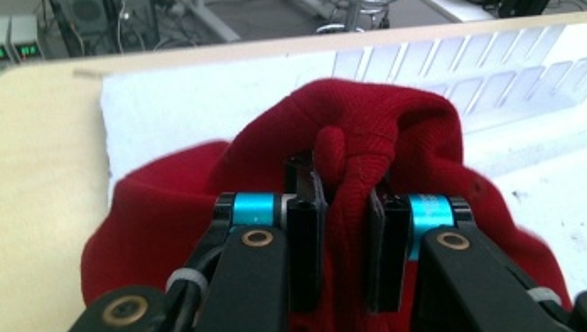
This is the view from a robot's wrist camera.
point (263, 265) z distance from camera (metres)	0.063
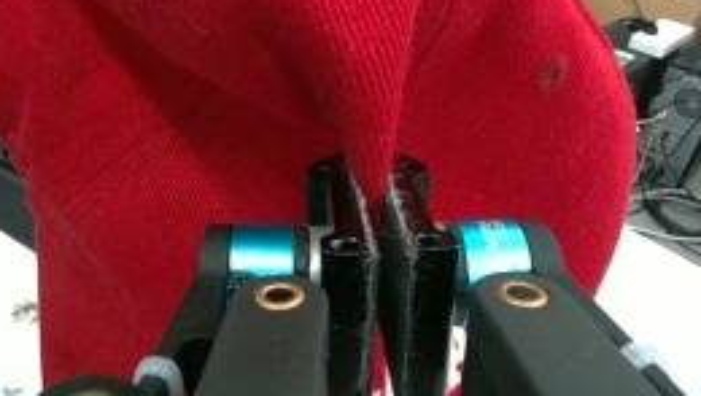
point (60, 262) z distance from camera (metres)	0.142
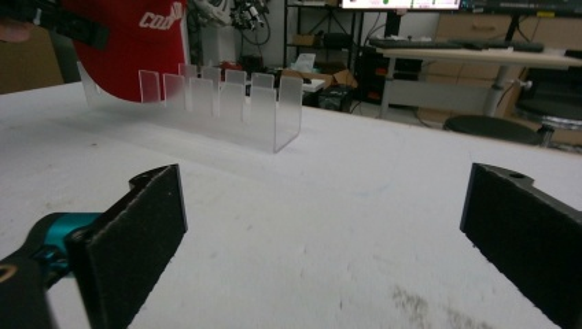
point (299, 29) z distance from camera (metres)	3.220
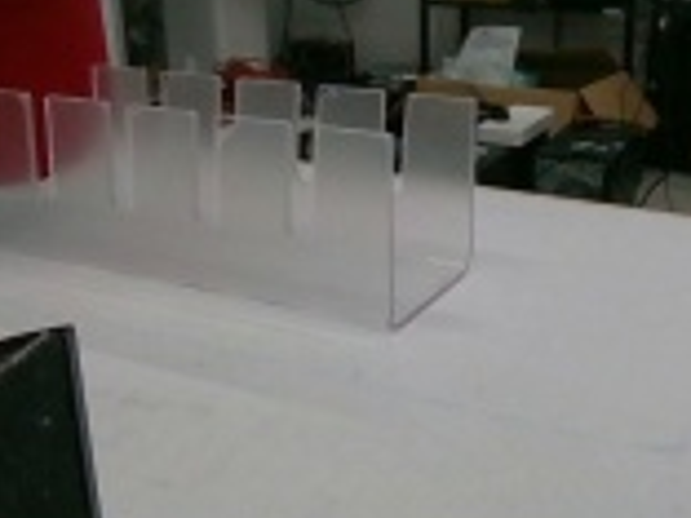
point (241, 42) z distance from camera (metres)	3.217
